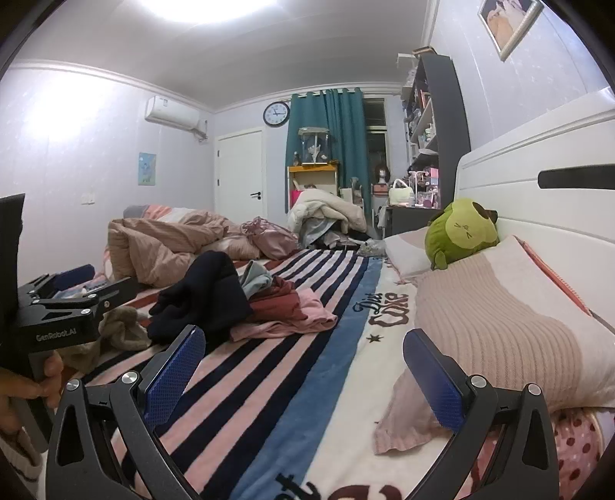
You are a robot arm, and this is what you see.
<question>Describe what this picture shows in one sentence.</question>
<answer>A gripper is held over a bed with a striped cover, piled clothes, pillows and a green plush toy, in a bedroom with a white door, a teal curtain and a dark shelf.</answer>
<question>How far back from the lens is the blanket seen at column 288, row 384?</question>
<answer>35 centimetres</answer>
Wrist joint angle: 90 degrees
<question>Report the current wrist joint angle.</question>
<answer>90 degrees</answer>
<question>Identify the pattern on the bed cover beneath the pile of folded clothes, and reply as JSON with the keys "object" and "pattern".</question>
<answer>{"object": "bed cover", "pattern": "stripes"}</answer>
